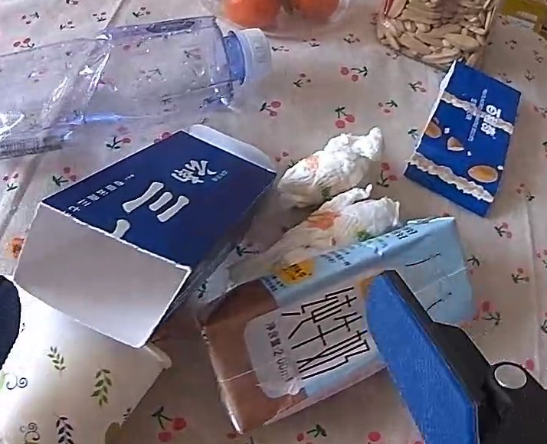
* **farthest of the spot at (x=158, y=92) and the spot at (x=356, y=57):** The spot at (x=356, y=57).
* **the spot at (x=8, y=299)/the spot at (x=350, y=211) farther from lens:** The spot at (x=350, y=211).
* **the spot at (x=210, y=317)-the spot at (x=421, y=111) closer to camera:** The spot at (x=210, y=317).
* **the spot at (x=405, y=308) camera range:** 104 millimeters.
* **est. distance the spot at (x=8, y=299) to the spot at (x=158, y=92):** 173 millimeters.
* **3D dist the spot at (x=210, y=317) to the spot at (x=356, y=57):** 228 millimeters.
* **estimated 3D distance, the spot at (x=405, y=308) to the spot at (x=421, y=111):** 232 millimeters.
